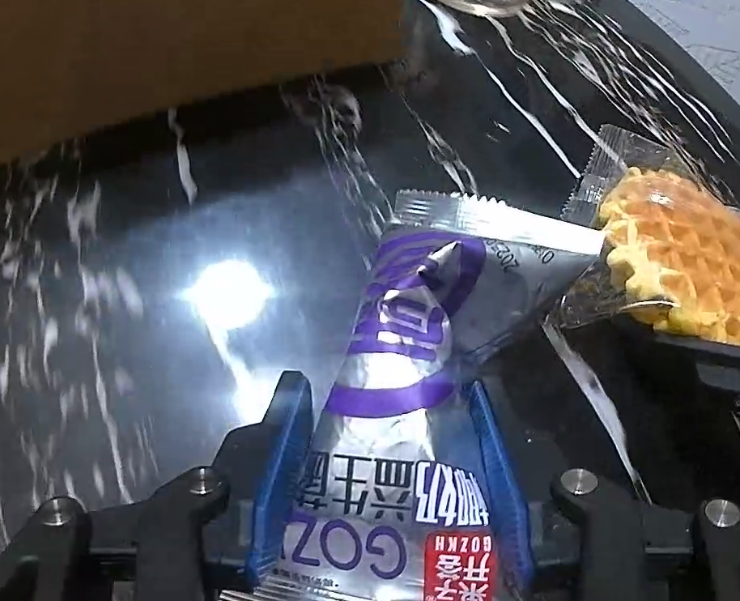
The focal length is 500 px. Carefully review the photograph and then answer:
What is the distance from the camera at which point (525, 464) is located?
8.2 centimetres

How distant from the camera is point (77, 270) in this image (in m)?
0.144

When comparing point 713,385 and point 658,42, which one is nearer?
point 713,385

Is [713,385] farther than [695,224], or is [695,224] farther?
[695,224]

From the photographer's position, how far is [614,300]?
145 millimetres

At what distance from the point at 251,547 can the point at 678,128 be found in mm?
285

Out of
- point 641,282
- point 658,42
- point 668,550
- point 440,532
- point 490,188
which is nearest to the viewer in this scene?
point 668,550

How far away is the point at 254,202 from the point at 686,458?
0.175 m

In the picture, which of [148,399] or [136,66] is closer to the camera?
[148,399]

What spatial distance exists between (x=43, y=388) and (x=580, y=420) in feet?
0.541

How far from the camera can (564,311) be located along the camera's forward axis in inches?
6.16

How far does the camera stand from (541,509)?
73 millimetres

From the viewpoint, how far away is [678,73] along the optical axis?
26.5cm

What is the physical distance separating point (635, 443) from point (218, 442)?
12.8 centimetres

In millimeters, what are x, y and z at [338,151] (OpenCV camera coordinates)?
(-12, -56, 182)

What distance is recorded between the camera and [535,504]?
7.4 cm

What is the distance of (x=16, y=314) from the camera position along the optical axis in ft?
0.437

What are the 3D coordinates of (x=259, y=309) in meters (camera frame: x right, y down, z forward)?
(-0.033, 0.003, 0.148)

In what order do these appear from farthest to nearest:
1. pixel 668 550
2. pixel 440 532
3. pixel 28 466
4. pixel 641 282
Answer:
pixel 641 282, pixel 28 466, pixel 440 532, pixel 668 550

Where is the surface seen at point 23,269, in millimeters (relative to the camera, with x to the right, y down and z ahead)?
(-119, -8, 141)

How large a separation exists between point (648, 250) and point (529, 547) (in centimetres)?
11.2

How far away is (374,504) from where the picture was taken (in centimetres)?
8.7
